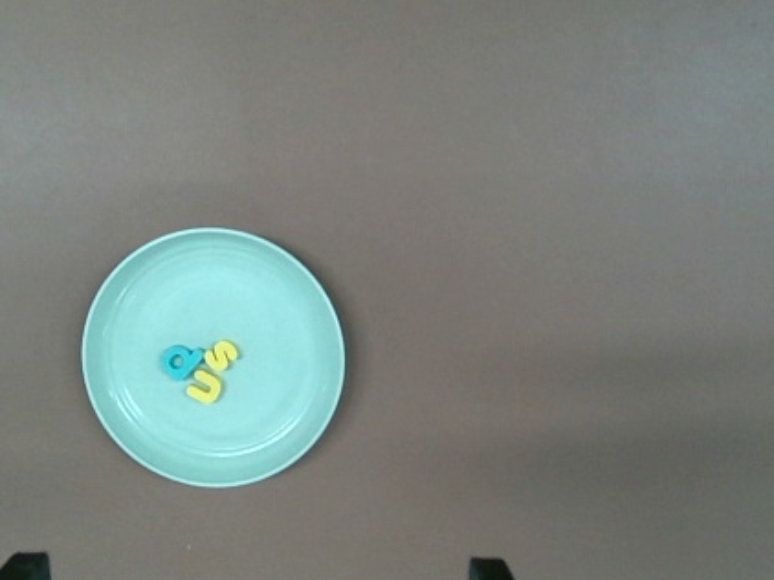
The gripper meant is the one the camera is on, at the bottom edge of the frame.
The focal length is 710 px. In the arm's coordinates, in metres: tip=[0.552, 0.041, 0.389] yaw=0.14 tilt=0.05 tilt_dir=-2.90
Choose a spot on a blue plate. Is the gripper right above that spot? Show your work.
Blue plate: pixel (195, 289)
Spot straight below the gripper: (316, 333)
Error right in the image: about -0.093 m
Error up in the image: about 0.033 m
Image right, in the arm's axes = (cos(yaw), sin(yaw)) = (cos(0.14), sin(0.14)) = (0.990, 0.140)
Image up, in the arm's axes = (-sin(yaw), cos(yaw)) = (-0.140, 0.990)
Move = error right * image right + error up * image up = -0.093 * (0.990, 0.140) + 0.033 * (-0.140, 0.990) = (-0.097, 0.020) m
New position = tip + move = (0.552, 0.041) + (-0.097, 0.020) = (0.455, 0.061) m
Distance to move = sqrt((-0.097)^2 + 0.020^2) = 0.099 m
Lined up (within 0.02 m)? 0.099 >= 0.02, so no
